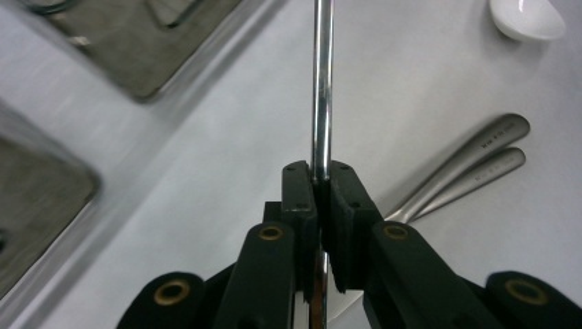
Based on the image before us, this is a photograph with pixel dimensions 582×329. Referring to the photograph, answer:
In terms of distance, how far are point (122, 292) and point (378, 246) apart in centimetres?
14.4

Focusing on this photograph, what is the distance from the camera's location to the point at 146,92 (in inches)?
6.58

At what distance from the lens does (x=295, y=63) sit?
186mm

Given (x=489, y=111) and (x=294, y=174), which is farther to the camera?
(x=489, y=111)

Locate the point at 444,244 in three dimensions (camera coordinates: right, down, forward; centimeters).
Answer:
(8.6, 4.5, 16.7)

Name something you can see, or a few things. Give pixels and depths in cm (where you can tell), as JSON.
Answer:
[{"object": "white spoon", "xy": [526, 17], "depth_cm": 20.3}, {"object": "thin metal rod", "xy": [320, 82]}]

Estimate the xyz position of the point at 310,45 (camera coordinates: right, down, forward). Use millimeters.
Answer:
(13, -76, 189)

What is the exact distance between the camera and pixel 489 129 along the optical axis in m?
0.177

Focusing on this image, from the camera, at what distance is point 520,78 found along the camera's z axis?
193 mm

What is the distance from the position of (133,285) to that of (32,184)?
2.70 inches

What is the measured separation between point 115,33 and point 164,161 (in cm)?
6.9

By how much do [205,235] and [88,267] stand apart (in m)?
0.061

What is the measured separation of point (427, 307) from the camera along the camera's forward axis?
4.7 cm

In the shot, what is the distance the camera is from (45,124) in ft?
0.552

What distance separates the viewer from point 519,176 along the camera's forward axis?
17.8 centimetres

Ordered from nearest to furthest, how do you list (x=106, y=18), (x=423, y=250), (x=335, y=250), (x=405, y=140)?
(x=423, y=250), (x=335, y=250), (x=106, y=18), (x=405, y=140)

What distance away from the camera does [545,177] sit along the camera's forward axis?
179mm

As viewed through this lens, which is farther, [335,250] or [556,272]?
[556,272]
